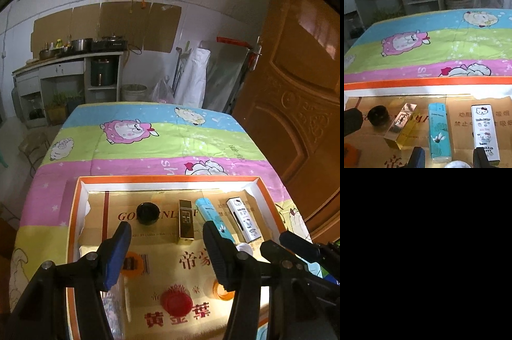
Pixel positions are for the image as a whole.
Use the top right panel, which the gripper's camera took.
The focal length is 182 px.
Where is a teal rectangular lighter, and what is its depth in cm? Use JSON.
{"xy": [439, 131], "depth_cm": 20.2}
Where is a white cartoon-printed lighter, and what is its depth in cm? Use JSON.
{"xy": [484, 134], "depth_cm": 19.2}
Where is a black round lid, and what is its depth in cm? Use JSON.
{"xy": [379, 115], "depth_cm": 23.3}
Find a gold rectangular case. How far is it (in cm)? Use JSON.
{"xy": [401, 128], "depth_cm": 20.3}
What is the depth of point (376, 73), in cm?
32.2
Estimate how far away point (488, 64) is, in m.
0.294
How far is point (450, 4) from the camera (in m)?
1.531
